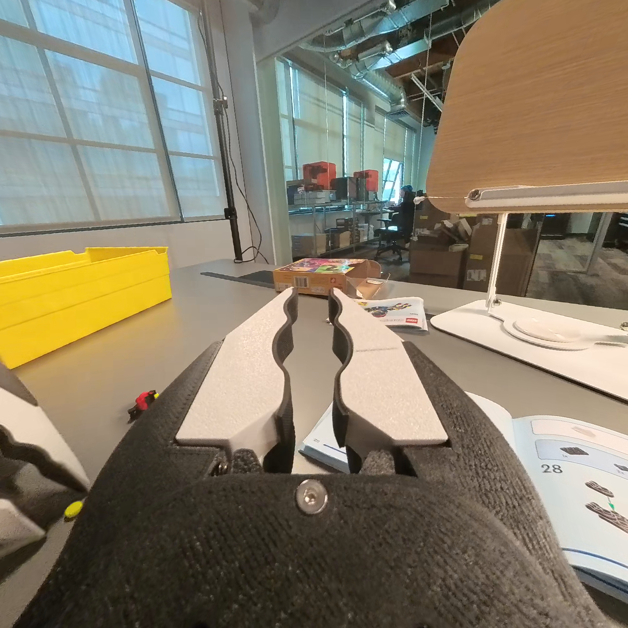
[INFO] the yellow bin at (85, 299) distance from lens (m): 0.38
[INFO] which farther the surface at (18, 176) or the cardboard box at (319, 275): surface at (18, 176)
[INFO] the surface at (161, 107) z-depth (m): 2.70
[INFO] the surface at (428, 29) z-depth (m): 3.25
[INFO] the surface at (112, 84) distance to camera (m): 2.37
[INFO] lens-to-surface at (176, 259) distance (m): 2.97
